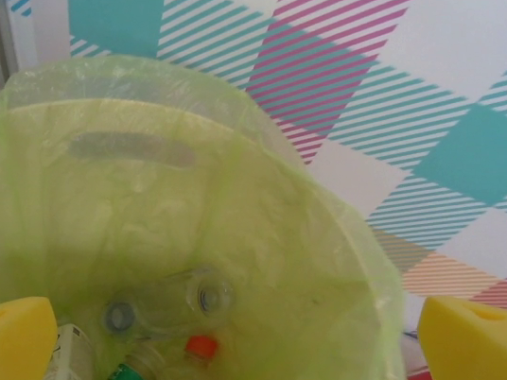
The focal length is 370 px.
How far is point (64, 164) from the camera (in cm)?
25.9
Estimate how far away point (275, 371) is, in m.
0.281
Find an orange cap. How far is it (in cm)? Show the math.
Position in the image: (201, 347)
Endpoints: (189, 339), (215, 352)
Size in the image = √((215 - 189)² + (352 - 339)²) = 29 px
Actual size ≈ 3.0 cm
Depth = focal length × actual size / size in the image = 370 × 3.0 / 29 = 38.3 cm
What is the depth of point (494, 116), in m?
0.295
